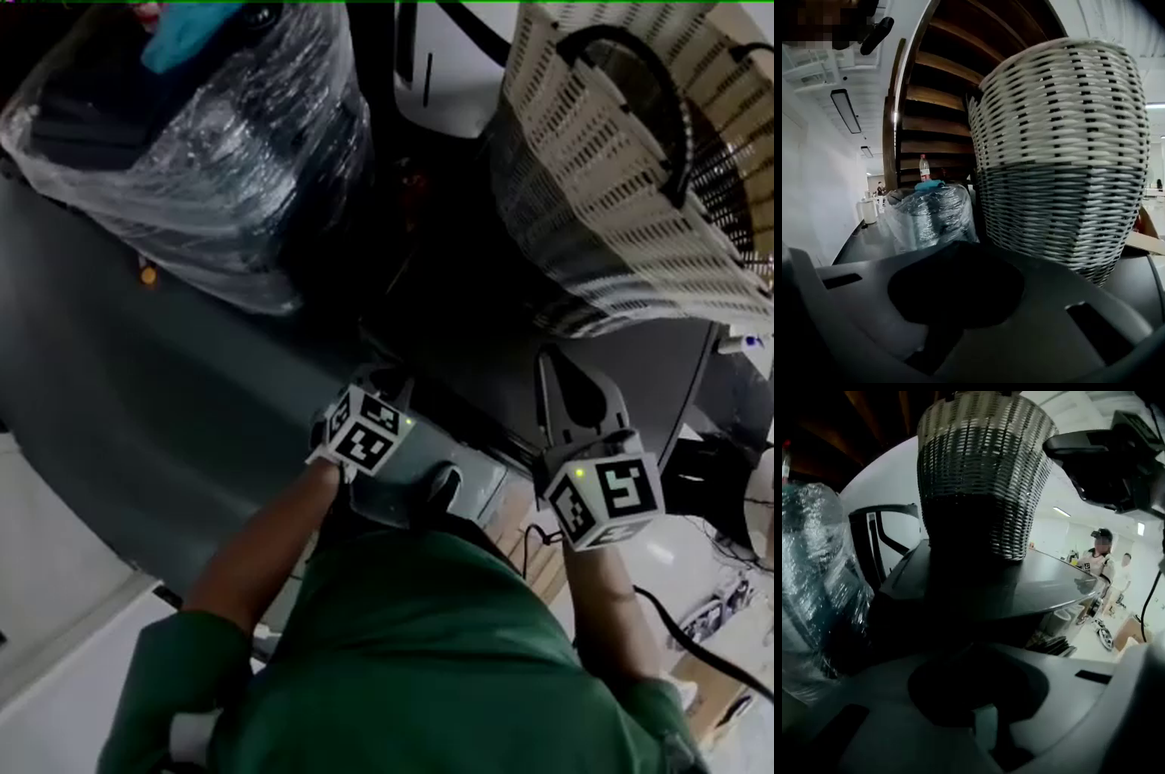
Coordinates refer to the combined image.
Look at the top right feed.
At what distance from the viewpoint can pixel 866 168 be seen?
403.4 cm

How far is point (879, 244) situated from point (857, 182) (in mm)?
3206

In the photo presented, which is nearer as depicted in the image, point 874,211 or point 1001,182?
point 1001,182

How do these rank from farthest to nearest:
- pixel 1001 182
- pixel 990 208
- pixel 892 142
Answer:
1. pixel 892 142
2. pixel 990 208
3. pixel 1001 182

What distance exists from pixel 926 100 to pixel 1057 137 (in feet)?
3.373

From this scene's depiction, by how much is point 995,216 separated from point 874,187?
22.375ft

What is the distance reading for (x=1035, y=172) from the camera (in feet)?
0.429

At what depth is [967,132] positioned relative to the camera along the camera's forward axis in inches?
50.83

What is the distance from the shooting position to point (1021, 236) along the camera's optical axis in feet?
0.553

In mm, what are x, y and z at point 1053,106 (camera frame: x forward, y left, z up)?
(89, -86, 88)

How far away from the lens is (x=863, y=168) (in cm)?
381.2

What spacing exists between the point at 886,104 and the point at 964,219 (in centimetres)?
168.9

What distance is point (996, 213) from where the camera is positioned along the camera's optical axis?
20.8 centimetres

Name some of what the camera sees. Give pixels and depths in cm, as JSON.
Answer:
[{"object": "bottle", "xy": [923, 168], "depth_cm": 71.2}]

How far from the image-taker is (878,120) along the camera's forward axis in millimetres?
1751

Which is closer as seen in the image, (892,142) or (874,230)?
(892,142)

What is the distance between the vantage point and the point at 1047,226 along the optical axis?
0.137 m

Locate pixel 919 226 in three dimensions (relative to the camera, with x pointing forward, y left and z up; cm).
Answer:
(54.1, 28.3, -18.7)
